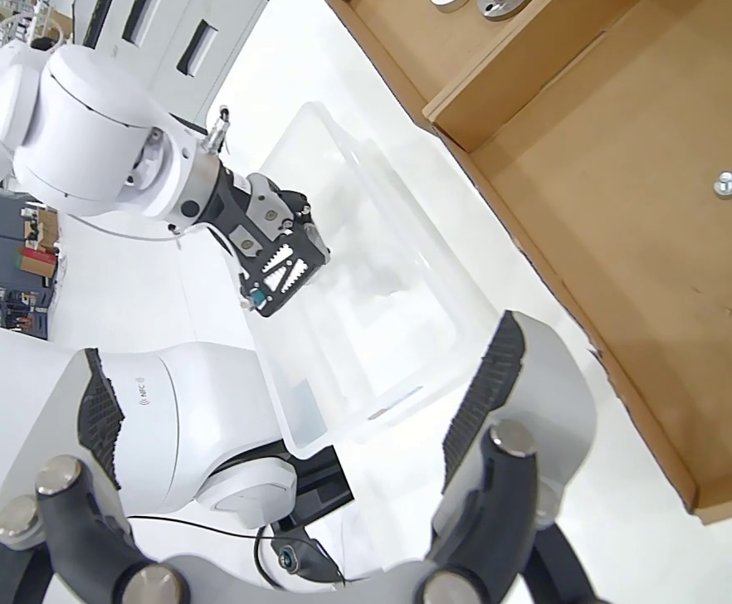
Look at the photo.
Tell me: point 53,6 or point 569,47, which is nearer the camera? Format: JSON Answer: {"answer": "point 569,47"}
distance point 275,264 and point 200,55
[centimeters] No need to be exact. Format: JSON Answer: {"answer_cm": 88}
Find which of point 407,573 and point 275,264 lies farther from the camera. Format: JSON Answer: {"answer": "point 275,264"}
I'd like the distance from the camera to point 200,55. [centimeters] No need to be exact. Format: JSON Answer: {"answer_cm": 91}
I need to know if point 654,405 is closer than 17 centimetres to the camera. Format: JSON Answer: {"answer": false}
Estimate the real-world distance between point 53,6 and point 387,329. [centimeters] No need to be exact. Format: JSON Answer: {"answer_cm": 529}
